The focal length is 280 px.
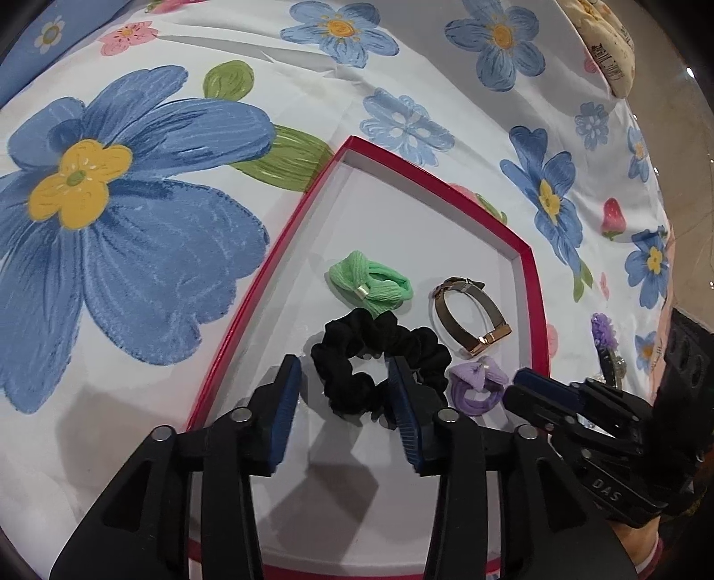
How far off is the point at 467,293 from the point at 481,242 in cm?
7.5

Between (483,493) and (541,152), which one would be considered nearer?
(483,493)

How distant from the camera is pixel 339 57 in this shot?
0.222 metres

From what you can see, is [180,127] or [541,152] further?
[541,152]

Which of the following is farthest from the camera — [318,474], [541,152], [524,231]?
[541,152]

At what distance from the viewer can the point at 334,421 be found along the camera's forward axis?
0.416 ft

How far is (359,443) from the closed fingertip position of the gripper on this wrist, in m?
0.043

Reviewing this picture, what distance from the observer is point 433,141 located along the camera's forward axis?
0.869ft

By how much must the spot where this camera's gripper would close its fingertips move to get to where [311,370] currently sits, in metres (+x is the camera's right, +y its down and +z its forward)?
(-0.016, 0.004, 0.004)

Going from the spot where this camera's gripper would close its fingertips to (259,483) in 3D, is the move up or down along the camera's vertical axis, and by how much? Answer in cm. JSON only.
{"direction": "down", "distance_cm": 5.1}

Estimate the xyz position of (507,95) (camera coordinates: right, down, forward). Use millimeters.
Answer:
(245, -297, 278)

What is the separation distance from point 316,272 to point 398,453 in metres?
0.114

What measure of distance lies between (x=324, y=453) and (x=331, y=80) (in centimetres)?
32.0

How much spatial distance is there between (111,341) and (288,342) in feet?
0.297

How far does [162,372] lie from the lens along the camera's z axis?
3.90 inches

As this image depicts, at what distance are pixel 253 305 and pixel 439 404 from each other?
89 mm

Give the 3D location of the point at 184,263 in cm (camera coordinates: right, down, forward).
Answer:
(-8.0, -1.5, 12.2)

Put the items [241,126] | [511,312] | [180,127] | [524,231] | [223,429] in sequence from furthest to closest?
1. [524,231]
2. [511,312]
3. [241,126]
4. [180,127]
5. [223,429]

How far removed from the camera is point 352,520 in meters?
0.104

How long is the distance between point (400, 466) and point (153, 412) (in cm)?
12.7

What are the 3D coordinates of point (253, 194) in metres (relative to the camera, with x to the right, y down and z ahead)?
(-0.055, -0.061, 0.154)

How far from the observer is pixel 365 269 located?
0.156 m

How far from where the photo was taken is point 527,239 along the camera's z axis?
0.279m

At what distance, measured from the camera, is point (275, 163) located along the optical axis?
0.171 metres

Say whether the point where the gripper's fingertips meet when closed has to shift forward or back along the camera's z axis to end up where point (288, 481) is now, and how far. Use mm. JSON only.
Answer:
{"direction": "back", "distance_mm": 26}

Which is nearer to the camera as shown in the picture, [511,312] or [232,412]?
[232,412]

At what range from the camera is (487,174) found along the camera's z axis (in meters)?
0.285
